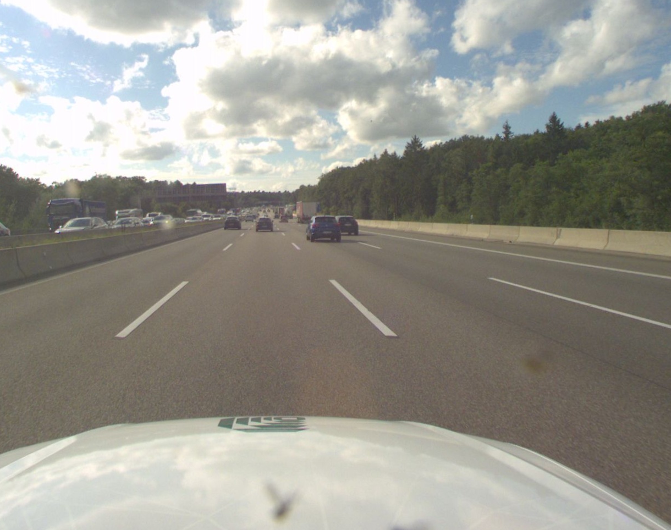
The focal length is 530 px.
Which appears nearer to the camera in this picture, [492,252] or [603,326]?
[603,326]

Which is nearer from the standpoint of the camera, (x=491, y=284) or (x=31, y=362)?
(x=31, y=362)

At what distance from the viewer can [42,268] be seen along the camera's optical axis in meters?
13.9

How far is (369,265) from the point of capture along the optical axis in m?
16.5

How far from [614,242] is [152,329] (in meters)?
19.2

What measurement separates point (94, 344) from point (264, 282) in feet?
20.5

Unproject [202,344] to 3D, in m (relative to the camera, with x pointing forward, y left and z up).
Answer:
(6.35, 1.64, -0.94)

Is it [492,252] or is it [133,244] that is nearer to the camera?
[492,252]

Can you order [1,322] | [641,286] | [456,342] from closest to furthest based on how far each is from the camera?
1. [456,342]
2. [1,322]
3. [641,286]

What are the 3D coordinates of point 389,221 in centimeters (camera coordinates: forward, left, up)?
(5687, -509, 461)

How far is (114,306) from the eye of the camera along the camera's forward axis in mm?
8858

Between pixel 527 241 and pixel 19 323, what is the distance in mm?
24646

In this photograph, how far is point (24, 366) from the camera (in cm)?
523

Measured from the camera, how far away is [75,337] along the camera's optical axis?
21.4 feet

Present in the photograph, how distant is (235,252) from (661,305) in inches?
655

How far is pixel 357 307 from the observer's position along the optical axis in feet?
29.6

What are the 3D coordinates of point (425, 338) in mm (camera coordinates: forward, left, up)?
(6833, -1017, -861)

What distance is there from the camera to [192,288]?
1124cm

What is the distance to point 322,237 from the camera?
1174 inches

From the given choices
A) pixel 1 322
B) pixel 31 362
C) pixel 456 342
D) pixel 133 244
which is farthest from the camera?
pixel 133 244

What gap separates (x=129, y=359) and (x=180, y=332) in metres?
1.40

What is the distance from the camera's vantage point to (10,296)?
397 inches

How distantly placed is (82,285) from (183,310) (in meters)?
4.74
